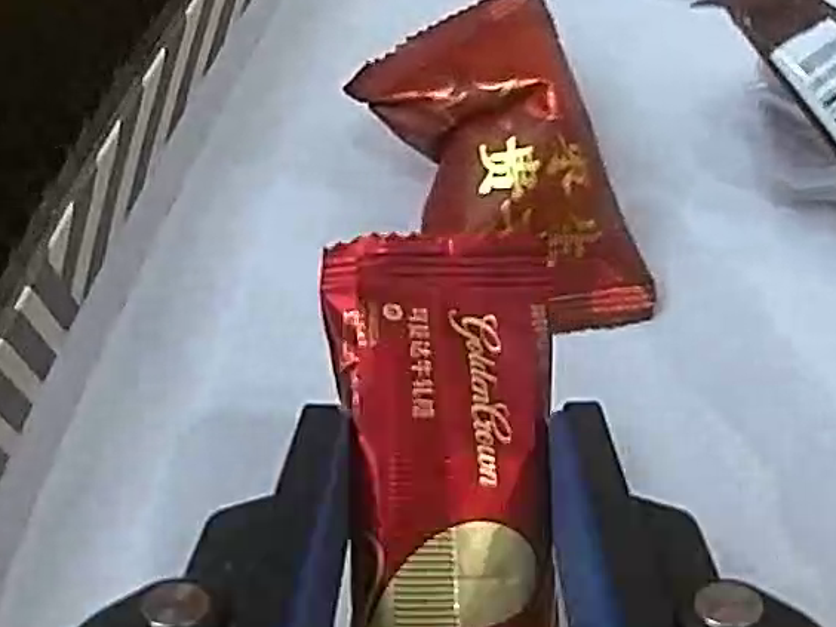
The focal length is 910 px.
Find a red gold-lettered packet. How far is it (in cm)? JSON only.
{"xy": [506, 156], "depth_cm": 17.8}
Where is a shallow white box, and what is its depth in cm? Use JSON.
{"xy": [105, 200], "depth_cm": 17.0}
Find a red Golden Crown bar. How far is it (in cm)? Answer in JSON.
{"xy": [446, 512], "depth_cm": 11.3}
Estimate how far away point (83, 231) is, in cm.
16.4
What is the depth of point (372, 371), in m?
0.124
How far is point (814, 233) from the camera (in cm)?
20.2
